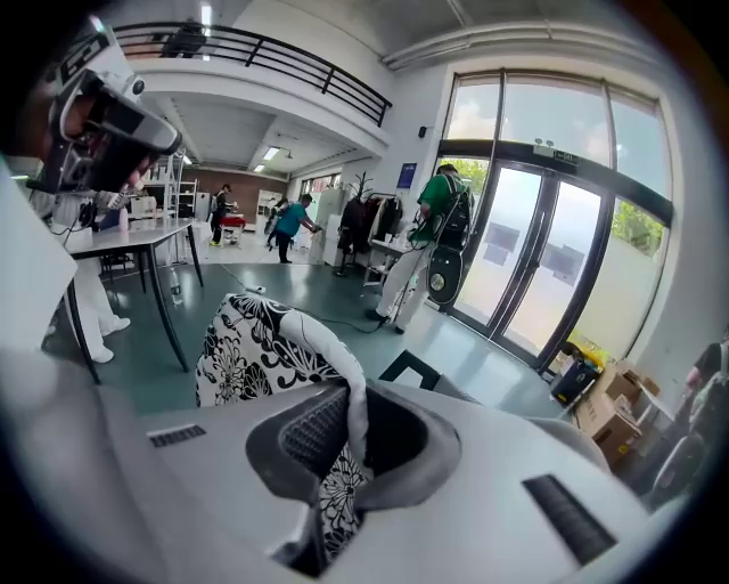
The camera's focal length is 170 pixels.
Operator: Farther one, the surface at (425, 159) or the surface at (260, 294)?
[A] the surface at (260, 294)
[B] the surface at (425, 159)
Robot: B
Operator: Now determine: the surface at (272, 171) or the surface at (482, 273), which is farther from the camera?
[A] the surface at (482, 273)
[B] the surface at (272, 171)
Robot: B
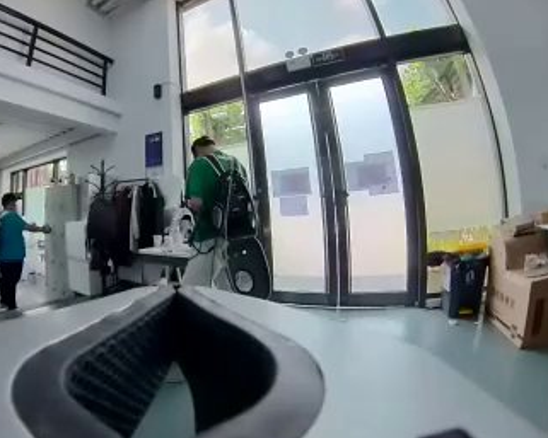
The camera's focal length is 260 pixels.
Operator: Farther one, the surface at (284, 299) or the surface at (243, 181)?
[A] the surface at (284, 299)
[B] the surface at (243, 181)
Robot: A
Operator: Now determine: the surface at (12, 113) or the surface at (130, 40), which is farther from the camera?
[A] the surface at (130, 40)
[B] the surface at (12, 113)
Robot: A
